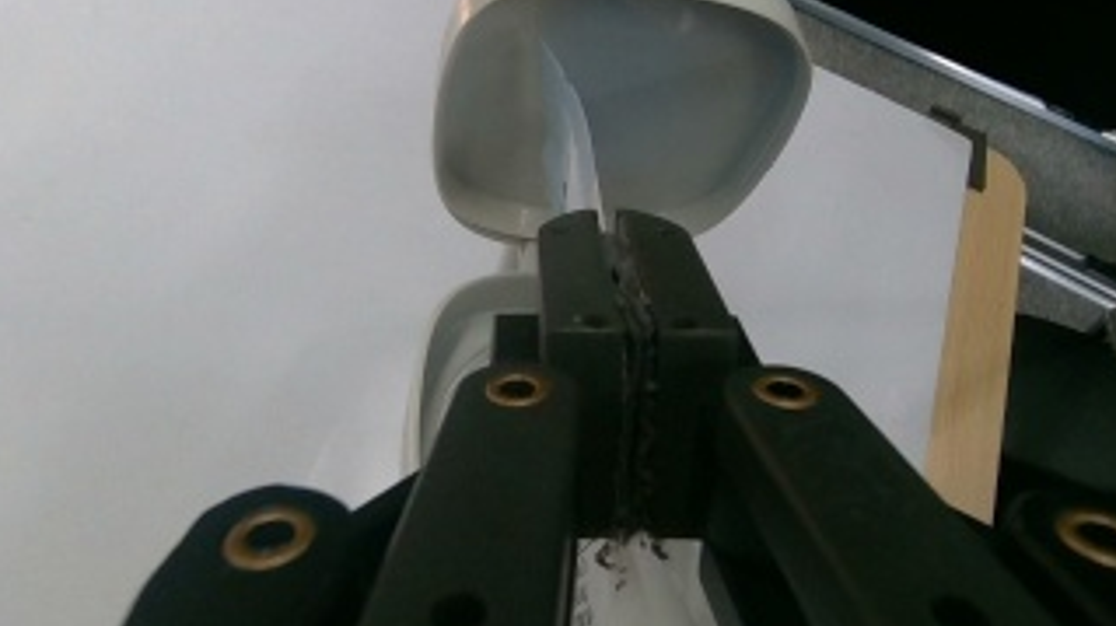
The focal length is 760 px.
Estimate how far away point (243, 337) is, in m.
0.272
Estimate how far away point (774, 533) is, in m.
0.067
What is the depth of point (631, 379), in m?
0.092
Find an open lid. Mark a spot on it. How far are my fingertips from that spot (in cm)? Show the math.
Where the fingertips would meet: pixel (623, 307), depth ≈ 11.2 cm
Open lid: pixel (620, 85), depth ≈ 15.6 cm
Forward = object depth - fingertip depth = 15.6 - 11.2 = 4.4 cm
Right of the fingertips ≈ 0.3 cm
Down from the fingertips ≈ -4.5 cm
Total distance = √(forward² + right² + down²) = √(4.4² + 0.3² + (-4.5)²) = 6.3 cm
